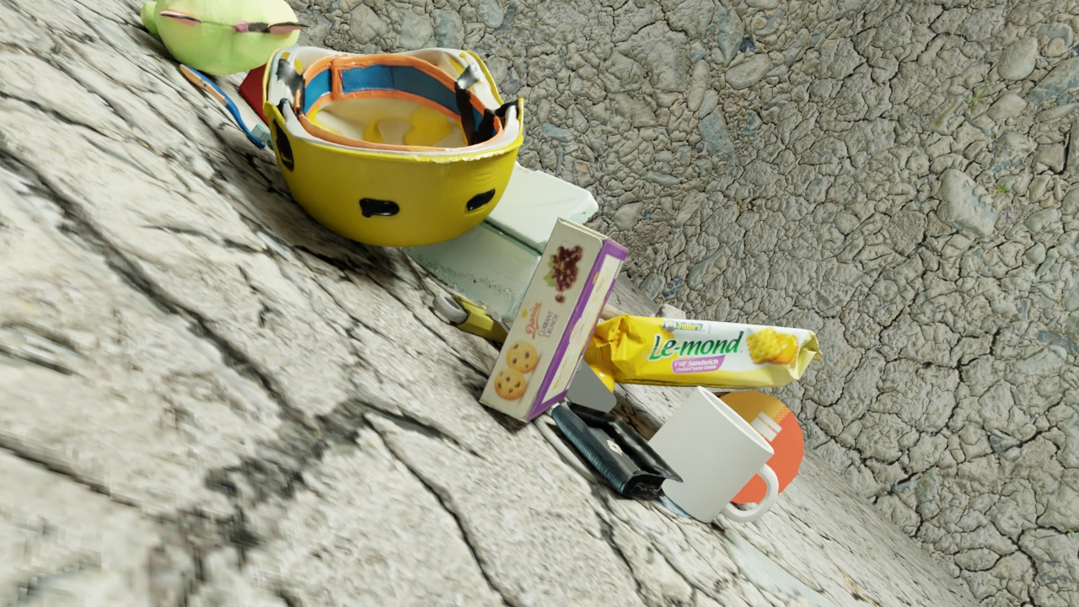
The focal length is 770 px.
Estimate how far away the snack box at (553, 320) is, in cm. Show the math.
Opposite edges: (594, 231), (512, 418)
Physical size ≈ 15.9 cm
Size in pixels = √((594 − 512)² + (418 − 231)²) = 204 px
Distance from the camera = focal length × physical size / size in pixels = 770 × 15.9 / 204 = 60.0 cm
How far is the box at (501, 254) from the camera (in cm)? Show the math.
Opposite edges: (546, 173), (455, 290)
Physical size ≈ 13.6 cm
Size in pixels = √((546 − 455)² + (290 − 173)²) = 148 px
Distance from the camera = focal length × physical size / size in pixels = 770 × 13.6 / 148 = 70.8 cm
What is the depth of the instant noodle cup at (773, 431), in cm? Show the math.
Opposite edges: (756, 390), (756, 503)
Physical size ≈ 13.2 cm
Size in pixels = 503 − 390 = 113 px
Distance from the camera = focal length × physical size / size in pixels = 770 × 13.2 / 113 = 89.9 cm
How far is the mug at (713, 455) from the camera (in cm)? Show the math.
Opposite edges: (666, 421), (767, 511)
Physical size ≈ 12.7 cm
Size in pixels = √((767 − 666)² + (511 − 421)²) = 135 px
Distance from the camera = focal length × physical size / size in pixels = 770 × 12.7 / 135 = 72.4 cm
